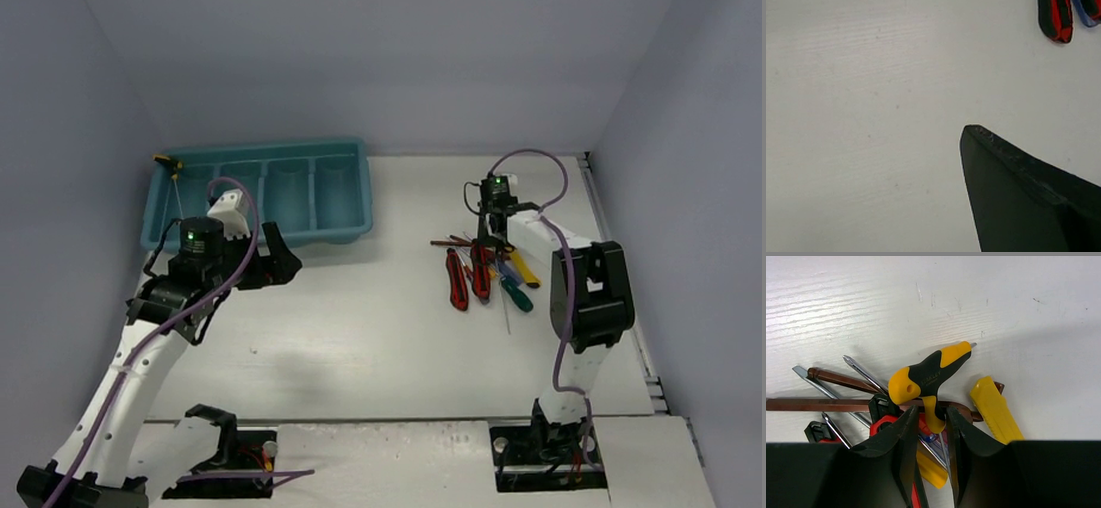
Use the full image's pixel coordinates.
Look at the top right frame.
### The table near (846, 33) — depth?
37.3 cm.

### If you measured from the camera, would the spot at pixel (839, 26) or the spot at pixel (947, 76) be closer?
The spot at pixel (839, 26).

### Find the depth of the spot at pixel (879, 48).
39.2 cm.

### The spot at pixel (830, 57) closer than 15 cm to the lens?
Nope.

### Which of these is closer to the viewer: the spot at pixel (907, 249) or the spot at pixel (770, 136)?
The spot at pixel (770, 136).

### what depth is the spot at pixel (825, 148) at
36.9 cm.

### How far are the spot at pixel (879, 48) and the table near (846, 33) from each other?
3.5 cm.

